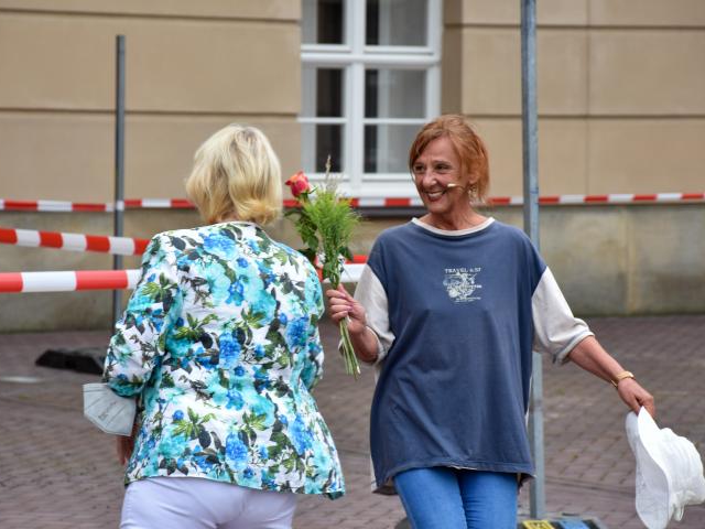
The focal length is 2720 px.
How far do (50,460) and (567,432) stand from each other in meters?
3.01

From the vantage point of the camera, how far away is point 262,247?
21.3 ft

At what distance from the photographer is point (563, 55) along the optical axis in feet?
74.4

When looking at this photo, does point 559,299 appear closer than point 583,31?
Yes

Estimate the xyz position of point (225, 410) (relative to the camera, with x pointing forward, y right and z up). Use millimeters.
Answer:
(6195, -290, -333)

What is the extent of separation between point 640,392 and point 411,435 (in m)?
0.62

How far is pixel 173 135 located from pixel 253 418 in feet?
49.4

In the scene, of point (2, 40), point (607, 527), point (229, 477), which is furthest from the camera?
point (2, 40)

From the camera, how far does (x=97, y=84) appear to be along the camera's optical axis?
68.0ft

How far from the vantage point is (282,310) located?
6.39m

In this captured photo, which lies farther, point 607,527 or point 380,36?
point 380,36

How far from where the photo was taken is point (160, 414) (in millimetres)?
6209

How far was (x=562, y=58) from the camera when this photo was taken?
892 inches

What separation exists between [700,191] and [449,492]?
16.9 meters

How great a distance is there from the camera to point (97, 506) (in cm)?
1173

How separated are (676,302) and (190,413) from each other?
57.2ft

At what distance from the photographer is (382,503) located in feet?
39.2

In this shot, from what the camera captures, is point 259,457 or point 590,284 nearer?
point 259,457

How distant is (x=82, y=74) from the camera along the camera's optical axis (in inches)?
813

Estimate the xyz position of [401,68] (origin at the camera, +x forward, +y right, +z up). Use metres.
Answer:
(23.38, 0.42, 1.68)

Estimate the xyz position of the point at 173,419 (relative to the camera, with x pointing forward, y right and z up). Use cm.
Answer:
(616, -41, -35)

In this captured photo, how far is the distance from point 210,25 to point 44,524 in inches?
412

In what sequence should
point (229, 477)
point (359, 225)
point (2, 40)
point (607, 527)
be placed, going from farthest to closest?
point (2, 40)
point (607, 527)
point (359, 225)
point (229, 477)
